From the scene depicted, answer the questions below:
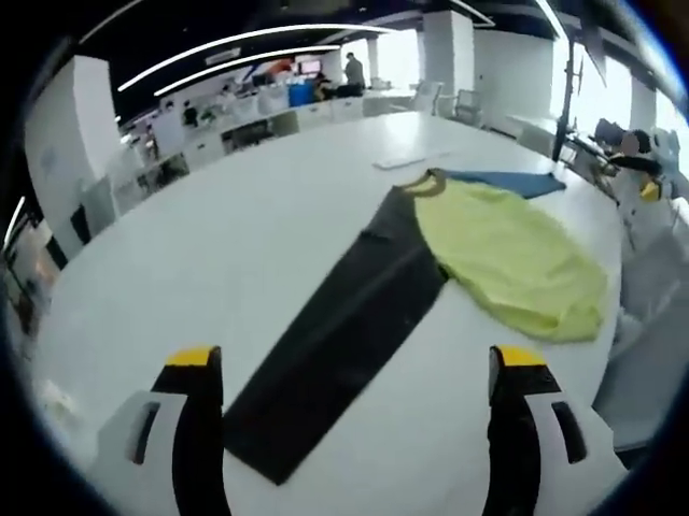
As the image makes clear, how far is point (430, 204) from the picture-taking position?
38.1cm

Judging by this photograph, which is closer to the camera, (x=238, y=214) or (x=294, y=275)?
(x=294, y=275)

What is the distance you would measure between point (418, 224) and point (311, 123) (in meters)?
2.229

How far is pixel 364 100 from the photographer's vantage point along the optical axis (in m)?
2.693

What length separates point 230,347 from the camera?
21.5 cm

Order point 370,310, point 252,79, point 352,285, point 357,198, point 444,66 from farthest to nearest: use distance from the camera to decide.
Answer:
point 252,79 > point 444,66 > point 357,198 > point 352,285 > point 370,310

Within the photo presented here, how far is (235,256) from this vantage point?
32.7cm

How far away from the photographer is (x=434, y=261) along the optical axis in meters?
0.282

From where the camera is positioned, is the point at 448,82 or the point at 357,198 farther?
the point at 448,82

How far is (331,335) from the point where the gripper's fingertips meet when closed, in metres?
0.105

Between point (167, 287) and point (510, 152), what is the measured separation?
1.050m

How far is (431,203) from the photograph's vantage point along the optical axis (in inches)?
15.14

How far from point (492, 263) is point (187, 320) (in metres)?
0.422

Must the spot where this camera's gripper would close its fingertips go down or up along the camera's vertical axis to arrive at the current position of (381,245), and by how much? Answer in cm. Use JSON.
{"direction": "up", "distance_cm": 6.0}

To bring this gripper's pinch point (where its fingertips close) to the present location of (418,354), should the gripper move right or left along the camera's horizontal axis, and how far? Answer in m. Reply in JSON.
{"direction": "right", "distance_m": 0.065}

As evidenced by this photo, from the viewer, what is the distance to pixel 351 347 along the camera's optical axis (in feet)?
0.690

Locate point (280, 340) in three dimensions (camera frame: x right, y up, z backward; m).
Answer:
(-0.078, -0.093, -0.221)

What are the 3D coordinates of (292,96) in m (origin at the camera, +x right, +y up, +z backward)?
(-0.652, 1.660, -1.949)

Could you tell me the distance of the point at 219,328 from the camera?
0.233 meters

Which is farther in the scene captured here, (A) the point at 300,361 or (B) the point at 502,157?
(B) the point at 502,157

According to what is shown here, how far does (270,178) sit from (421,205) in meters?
0.379

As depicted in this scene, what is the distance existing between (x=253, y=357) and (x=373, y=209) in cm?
29.5

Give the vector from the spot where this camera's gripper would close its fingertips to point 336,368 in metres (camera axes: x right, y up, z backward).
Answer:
(-0.014, -0.059, -0.071)

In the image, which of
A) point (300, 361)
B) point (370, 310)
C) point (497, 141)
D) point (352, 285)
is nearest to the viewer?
point (300, 361)

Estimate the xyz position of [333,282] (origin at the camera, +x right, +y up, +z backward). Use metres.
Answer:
(-0.025, -0.036, -0.275)

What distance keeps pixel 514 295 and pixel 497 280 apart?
0.100ft

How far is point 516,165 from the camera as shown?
0.544m
